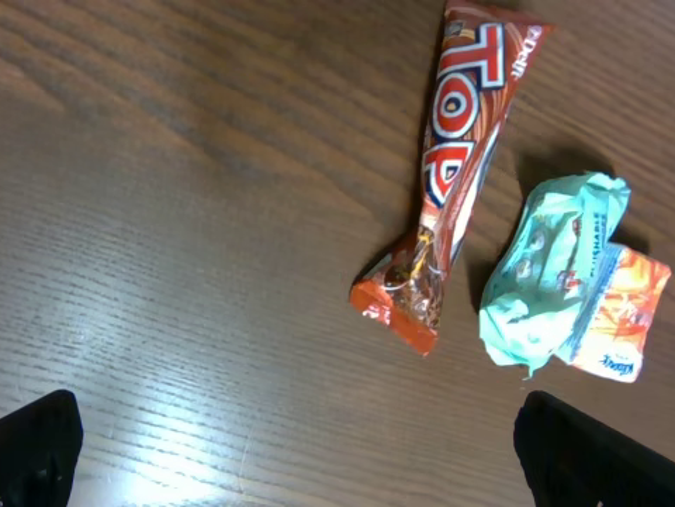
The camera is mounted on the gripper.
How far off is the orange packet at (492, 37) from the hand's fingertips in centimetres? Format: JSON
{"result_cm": 20.4}
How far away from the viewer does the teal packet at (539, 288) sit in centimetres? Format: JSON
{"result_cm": 24.5}
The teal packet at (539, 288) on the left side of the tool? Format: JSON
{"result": false}
